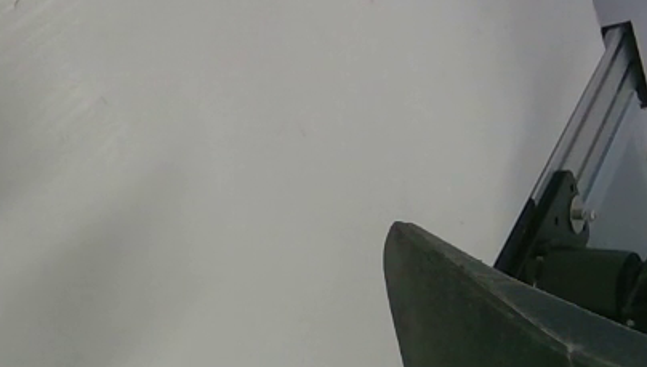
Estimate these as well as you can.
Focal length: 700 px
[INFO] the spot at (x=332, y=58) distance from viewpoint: 0.35 m
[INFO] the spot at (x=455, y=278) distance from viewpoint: 0.11 m
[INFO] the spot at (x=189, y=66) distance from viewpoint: 0.28 m
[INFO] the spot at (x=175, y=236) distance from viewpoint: 0.27 m
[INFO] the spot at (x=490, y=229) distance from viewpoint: 0.49 m
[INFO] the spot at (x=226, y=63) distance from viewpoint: 0.29 m
